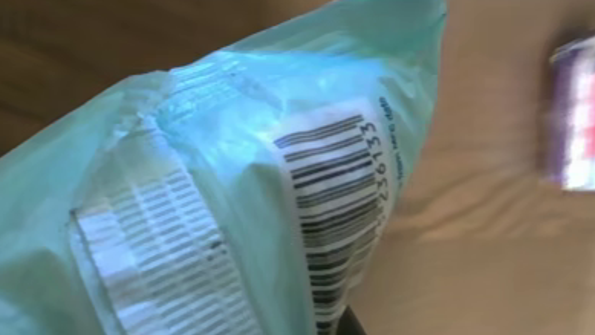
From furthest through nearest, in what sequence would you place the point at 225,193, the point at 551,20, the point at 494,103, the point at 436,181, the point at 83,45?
the point at 551,20
the point at 494,103
the point at 436,181
the point at 83,45
the point at 225,193

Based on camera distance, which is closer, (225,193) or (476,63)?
(225,193)

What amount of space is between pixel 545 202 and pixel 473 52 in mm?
229

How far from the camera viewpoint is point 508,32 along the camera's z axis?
359 mm

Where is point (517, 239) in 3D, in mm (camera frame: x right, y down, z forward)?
(187, 60, 455)

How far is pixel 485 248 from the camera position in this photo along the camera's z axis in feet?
1.316

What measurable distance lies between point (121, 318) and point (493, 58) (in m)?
0.336

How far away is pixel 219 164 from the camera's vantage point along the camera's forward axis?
0.237 ft

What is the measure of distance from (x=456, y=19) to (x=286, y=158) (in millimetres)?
259

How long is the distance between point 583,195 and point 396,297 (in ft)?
1.259

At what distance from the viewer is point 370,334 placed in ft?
0.969

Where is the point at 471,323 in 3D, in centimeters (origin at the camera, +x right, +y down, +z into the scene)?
(13.2, 11.9, 40.9)

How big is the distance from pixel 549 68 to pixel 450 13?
0.604ft

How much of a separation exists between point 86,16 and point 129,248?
0.095 metres

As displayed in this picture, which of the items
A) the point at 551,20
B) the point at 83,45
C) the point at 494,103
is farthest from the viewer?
the point at 551,20

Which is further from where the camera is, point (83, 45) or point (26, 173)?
point (83, 45)

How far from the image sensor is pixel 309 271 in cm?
7.8

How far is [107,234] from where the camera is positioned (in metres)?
0.066

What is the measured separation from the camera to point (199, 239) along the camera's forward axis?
0.068 meters

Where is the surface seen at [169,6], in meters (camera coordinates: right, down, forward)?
(-0.042, -0.052, 0.154)

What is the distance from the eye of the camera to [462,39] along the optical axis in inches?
12.19

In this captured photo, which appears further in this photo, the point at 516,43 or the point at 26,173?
the point at 516,43

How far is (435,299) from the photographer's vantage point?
35.1 cm
